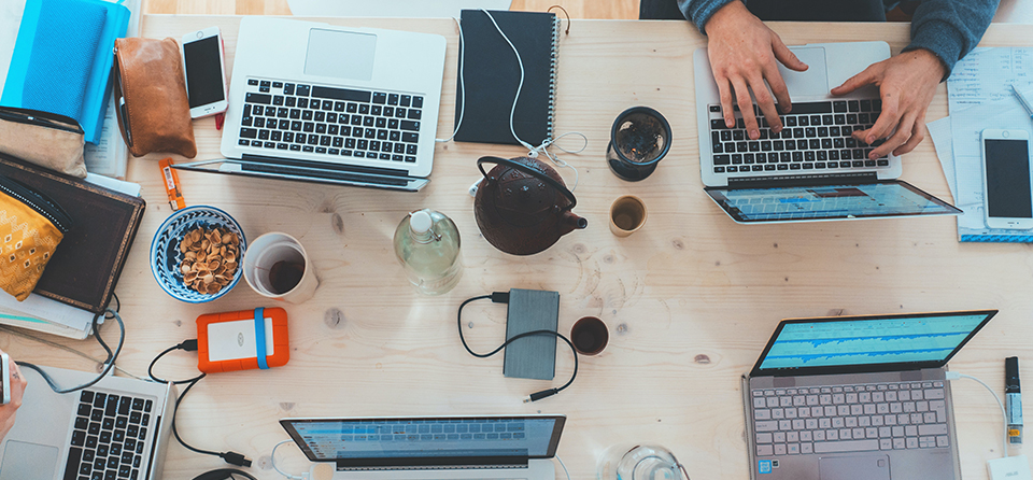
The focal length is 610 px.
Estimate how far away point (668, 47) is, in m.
0.98
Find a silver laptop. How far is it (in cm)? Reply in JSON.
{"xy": [331, 103], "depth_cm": 90.5}
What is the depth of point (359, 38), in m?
0.93
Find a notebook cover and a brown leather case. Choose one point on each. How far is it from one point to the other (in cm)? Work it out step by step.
Notebook cover: at (505, 76), depth ≈ 95.2 cm
Brown leather case: at (153, 97), depth ≈ 88.0 cm
Offset across the image ≈ 51.1 cm
Depth offset = 95.2 - 88.0 = 7.2 cm
Straight-line distance = sqrt(offset across the image^2 + depth offset^2) = sqrt(51.1^2 + 7.2^2) = 51.6 cm
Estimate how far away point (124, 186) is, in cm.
90.8
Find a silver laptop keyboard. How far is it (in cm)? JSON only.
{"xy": [850, 418], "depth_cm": 87.6}
